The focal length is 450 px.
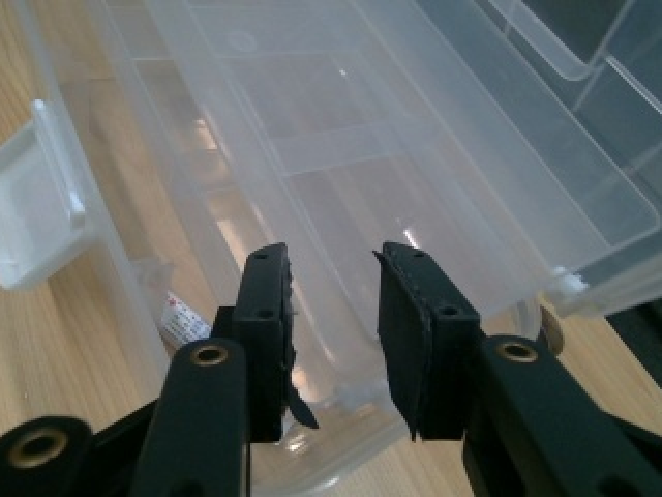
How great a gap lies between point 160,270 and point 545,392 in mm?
248

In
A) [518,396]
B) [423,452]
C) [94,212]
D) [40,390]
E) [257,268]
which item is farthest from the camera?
[423,452]

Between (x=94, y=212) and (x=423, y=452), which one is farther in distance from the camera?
(x=423, y=452)

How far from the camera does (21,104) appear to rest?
0.951 feet

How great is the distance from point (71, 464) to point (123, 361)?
0.673ft

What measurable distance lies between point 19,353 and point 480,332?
0.766 feet

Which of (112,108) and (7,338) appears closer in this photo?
(7,338)

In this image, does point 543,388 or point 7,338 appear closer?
point 543,388

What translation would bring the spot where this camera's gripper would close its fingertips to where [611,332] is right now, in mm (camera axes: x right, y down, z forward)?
(248, 66, 305)

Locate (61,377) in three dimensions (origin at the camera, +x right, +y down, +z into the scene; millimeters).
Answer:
(-138, 66, 218)

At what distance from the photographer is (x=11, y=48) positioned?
0.310m

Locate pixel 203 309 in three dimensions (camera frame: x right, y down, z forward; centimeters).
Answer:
(-7.8, 3.7, 26.9)

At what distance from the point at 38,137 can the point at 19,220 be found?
0.121ft

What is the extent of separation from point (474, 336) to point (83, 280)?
0.238 meters

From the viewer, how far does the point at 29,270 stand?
177 millimetres

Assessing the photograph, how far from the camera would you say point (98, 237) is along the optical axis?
0.173 m

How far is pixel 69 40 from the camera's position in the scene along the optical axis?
1.103ft

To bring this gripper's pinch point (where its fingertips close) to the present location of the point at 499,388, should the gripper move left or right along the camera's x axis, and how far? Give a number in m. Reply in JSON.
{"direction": "right", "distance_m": 0.023}

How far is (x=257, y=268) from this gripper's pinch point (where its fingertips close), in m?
0.024

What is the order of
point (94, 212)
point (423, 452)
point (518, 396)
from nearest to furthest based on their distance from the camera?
point (518, 396) < point (94, 212) < point (423, 452)

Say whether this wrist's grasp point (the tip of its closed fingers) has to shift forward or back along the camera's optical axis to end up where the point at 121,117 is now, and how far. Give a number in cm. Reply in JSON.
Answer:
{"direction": "forward", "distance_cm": 20.6}

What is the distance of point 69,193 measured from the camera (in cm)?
16.8

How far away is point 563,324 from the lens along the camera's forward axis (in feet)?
1.304

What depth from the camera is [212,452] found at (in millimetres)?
51

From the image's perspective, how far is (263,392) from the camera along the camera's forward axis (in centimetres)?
7.7

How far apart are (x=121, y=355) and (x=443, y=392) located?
20.9 centimetres

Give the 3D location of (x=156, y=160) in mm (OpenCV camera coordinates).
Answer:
(-124, -62, 310)
